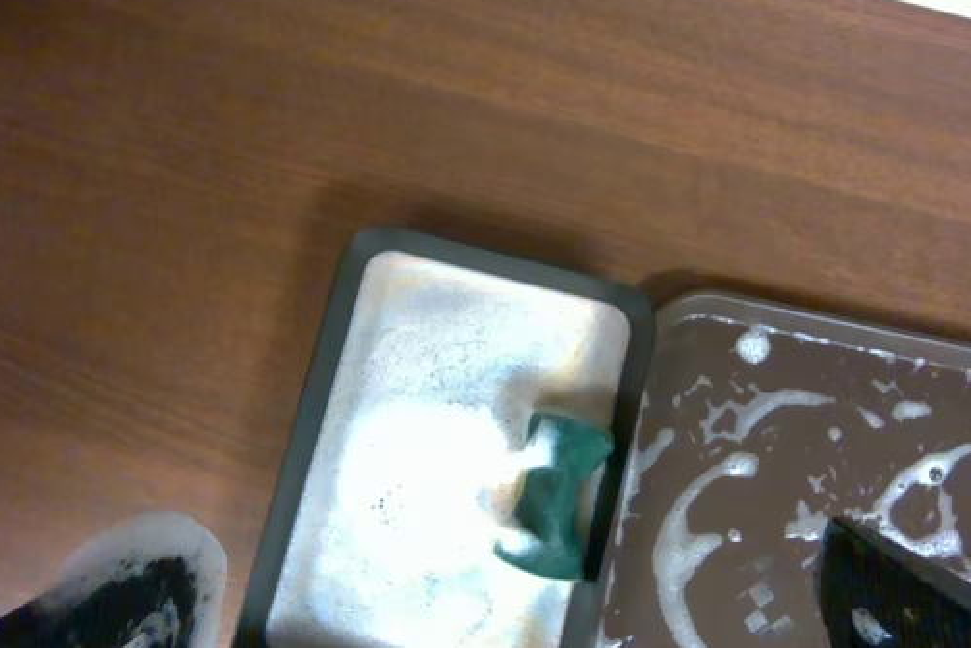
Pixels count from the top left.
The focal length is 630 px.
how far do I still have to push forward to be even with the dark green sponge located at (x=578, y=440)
0.225 meters.
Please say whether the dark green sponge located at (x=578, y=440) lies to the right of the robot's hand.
Yes.
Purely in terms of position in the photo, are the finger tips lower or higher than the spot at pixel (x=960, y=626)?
Higher.
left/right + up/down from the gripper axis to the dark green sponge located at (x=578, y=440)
0.036 meters right, then 0.140 meters down.
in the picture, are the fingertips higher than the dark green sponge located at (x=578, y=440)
No.
